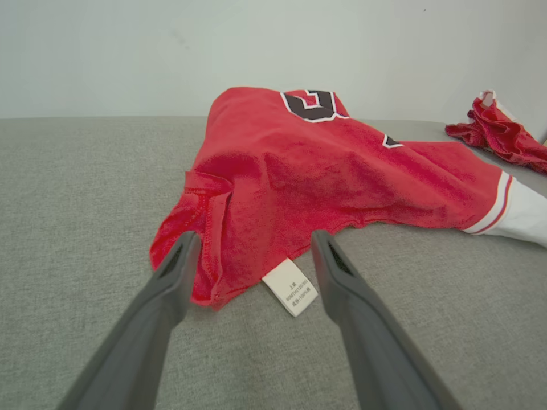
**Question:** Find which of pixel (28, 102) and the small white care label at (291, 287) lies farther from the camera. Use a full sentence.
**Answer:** Of the pair pixel (28, 102) and the small white care label at (291, 287), the one farther out is pixel (28, 102).

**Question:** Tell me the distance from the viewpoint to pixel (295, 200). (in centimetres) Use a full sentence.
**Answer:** From where the picture was taken, pixel (295, 200) is about 19.9 centimetres away.

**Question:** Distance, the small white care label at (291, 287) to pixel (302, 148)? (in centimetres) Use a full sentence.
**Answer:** The Euclidean distance from the small white care label at (291, 287) to pixel (302, 148) measures 9.1 centimetres.

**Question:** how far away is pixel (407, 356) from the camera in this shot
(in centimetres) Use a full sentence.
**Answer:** The distance from the camera to pixel (407, 356) is 6.0 centimetres.

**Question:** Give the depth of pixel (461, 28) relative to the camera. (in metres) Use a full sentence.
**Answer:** From the lens, pixel (461, 28) is about 0.713 metres away.

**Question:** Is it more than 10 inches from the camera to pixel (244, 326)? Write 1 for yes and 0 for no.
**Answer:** 0

